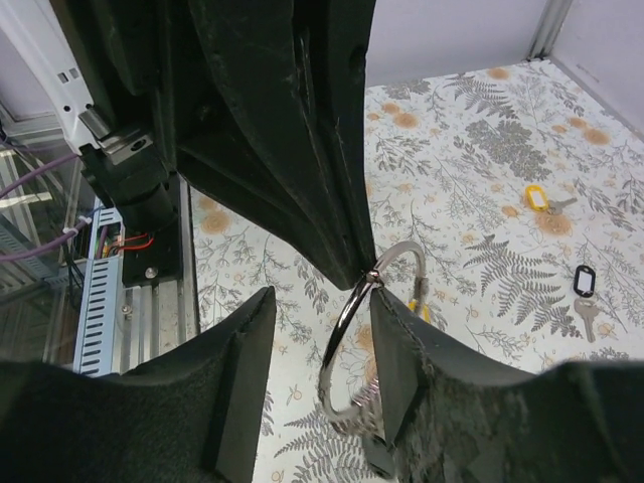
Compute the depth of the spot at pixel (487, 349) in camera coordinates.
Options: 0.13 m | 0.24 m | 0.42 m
0.42 m

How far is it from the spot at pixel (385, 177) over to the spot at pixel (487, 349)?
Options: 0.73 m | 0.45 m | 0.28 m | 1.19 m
0.28 m

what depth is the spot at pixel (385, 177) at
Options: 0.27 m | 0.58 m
0.58 m

